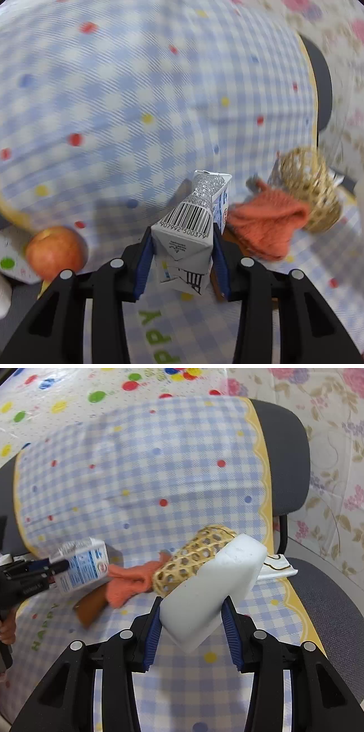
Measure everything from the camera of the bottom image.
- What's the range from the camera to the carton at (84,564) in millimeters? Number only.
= 253
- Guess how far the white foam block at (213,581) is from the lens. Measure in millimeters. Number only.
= 114
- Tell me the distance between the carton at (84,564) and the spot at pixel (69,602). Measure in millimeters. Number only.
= 85
